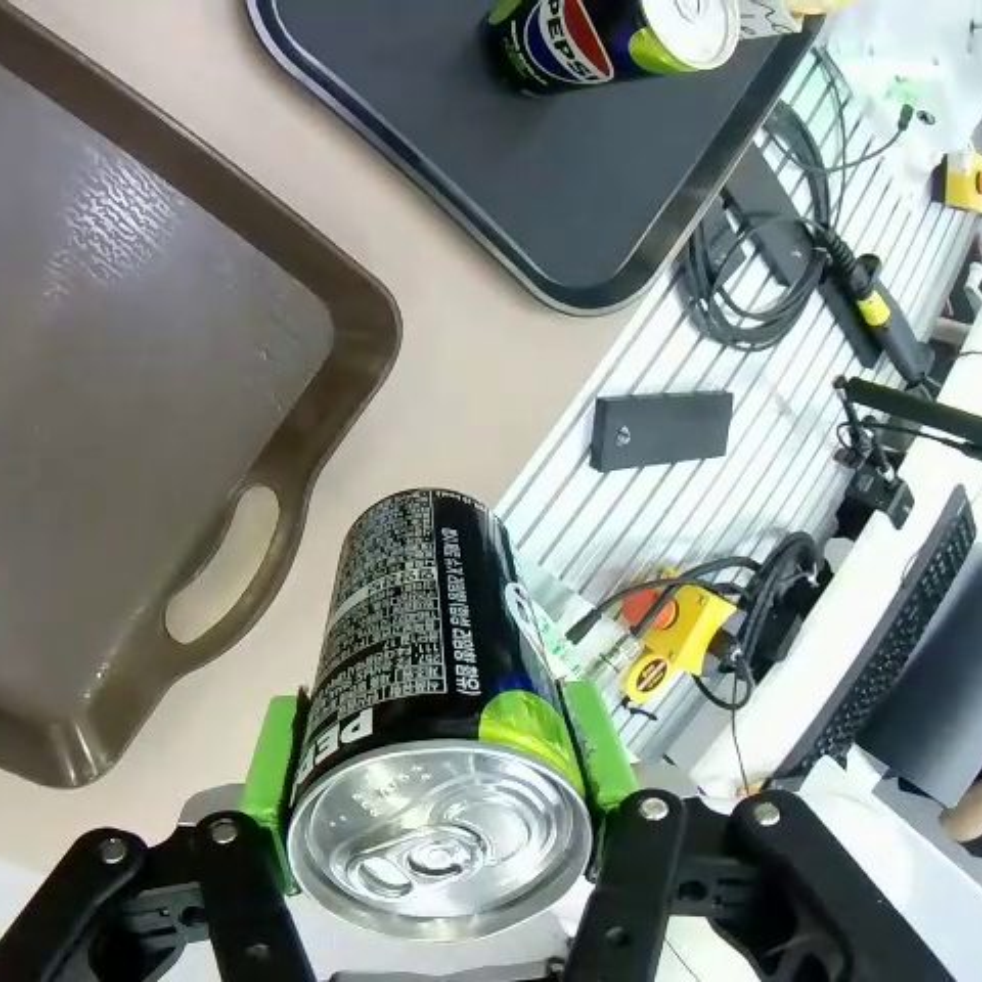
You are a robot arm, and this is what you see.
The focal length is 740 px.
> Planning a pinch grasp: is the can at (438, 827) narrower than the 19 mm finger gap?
no
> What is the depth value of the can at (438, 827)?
11.4 cm
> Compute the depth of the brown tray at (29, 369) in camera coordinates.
27.2 cm
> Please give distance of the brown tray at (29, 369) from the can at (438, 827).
25.5 cm
